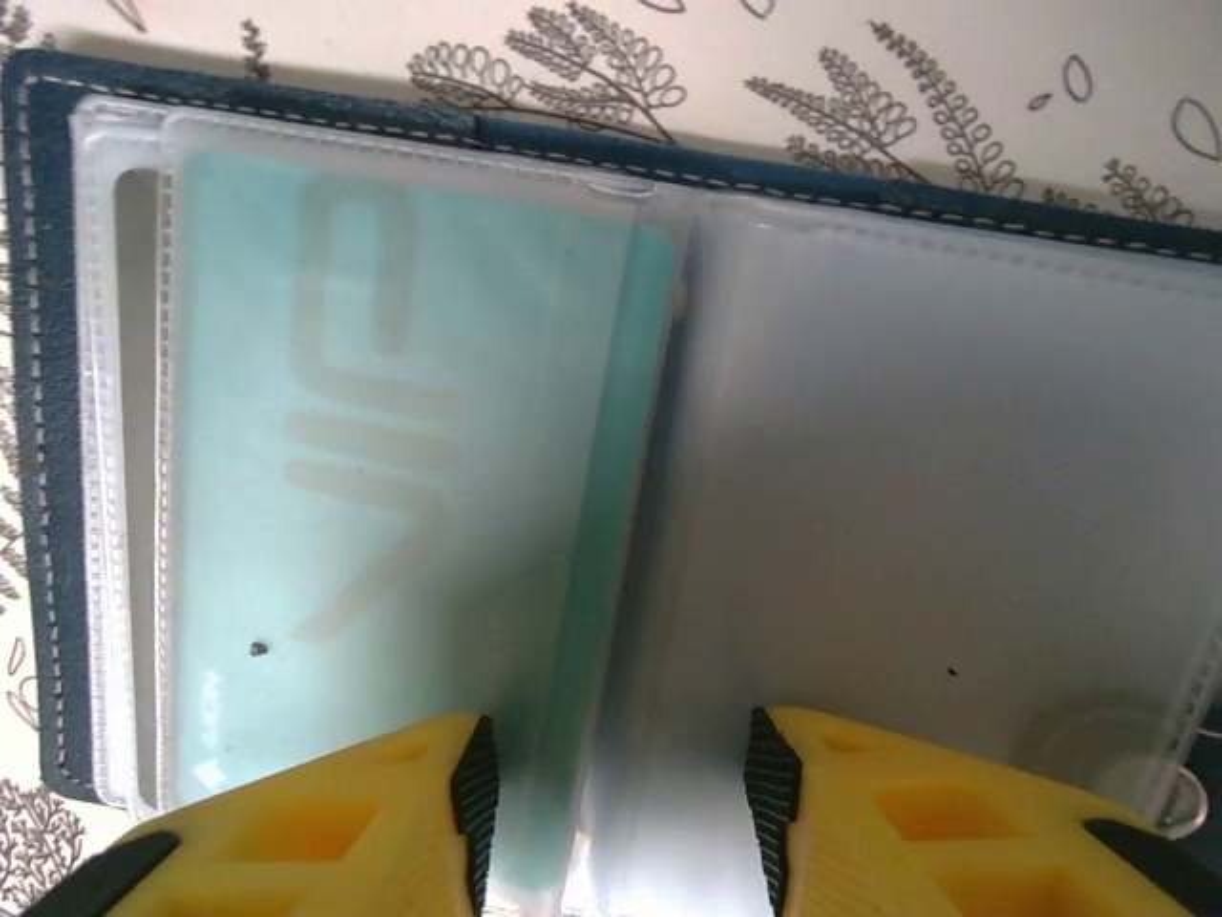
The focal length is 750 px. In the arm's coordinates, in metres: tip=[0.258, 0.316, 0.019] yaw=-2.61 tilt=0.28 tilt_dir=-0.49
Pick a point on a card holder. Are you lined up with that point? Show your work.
Card holder: pixel (917, 440)
Where the gripper would land: (627, 736)
Gap right in the image ≈ 0.033 m
Gap up in the image ≈ 0.038 m
Image right, in the arm's axes = (cos(yaw), sin(yaw)) = (cos(-2.61), sin(-2.61)) = (-0.862, -0.507)
Image up, in the arm's axes = (-sin(yaw), cos(yaw)) = (0.507, -0.862)
Move = gap right · image right + gap up · image up = 0.033 · (-0.862, -0.507) + 0.038 · (0.507, -0.862) = (-0.009, -0.049) m
Target = tip + move = (0.258, 0.316) + (-0.009, -0.049) = (0.249, 0.267) m
Distance to move = √((-0.009)² + (-0.049)²) = 0.050 m
Lined up (within 0.02 m)? 0.050 ≥ 0.02, so no
